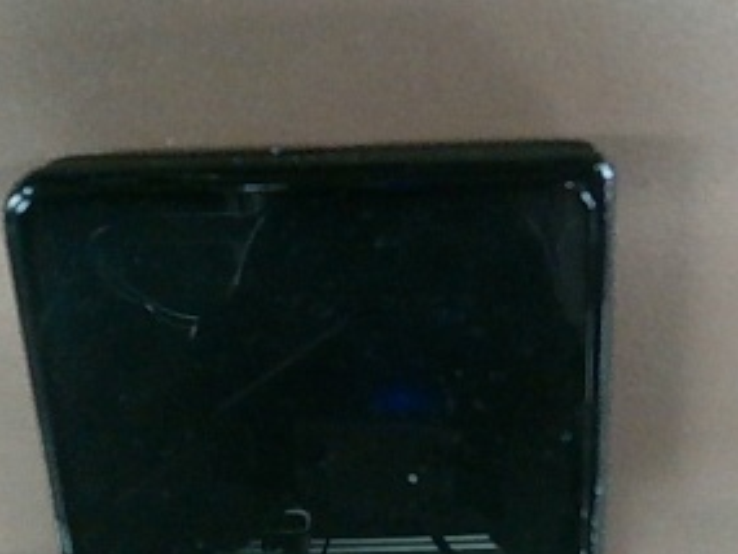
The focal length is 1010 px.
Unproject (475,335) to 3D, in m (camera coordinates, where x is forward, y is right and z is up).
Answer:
(0.118, 0.013, -0.007)

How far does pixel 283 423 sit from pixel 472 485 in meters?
0.025

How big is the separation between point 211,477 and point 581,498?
1.82 inches

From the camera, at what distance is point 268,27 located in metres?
0.122

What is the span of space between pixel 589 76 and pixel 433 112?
19 mm

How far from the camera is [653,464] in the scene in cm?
13.7

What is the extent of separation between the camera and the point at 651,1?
118 millimetres

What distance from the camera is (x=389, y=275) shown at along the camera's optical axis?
4.55 inches

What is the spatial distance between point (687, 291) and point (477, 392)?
32mm

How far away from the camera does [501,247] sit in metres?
0.114

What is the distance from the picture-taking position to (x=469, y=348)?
0.387ft

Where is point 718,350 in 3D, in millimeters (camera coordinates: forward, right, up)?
(131, 47, -10)

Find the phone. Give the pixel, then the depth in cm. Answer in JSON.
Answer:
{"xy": [319, 493], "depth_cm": 12.5}

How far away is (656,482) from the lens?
0.138 metres

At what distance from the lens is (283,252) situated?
0.115 m
